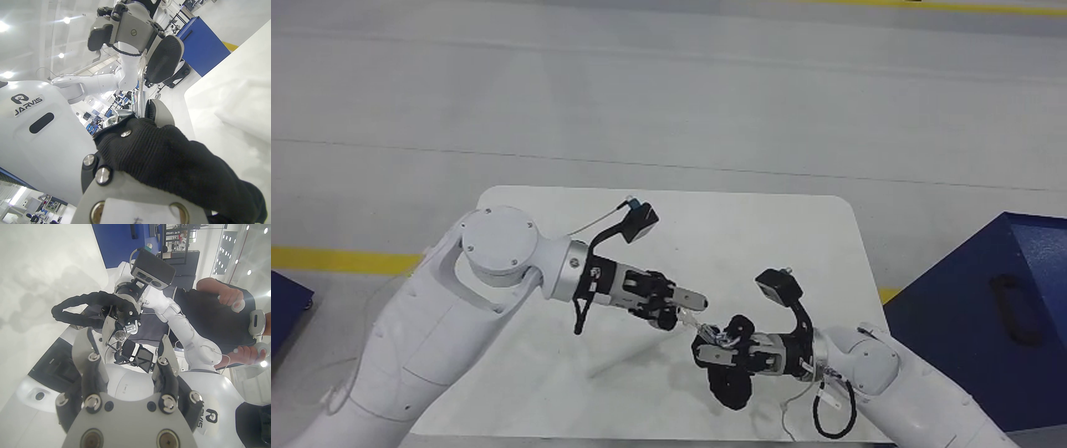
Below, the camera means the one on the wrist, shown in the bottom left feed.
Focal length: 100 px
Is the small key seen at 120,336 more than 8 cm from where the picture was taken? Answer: Yes
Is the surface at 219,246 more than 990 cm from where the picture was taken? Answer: No
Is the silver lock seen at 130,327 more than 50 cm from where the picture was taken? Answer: No
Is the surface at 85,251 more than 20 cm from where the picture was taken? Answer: Yes
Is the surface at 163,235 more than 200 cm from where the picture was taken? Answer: No
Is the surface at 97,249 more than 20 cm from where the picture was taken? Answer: Yes
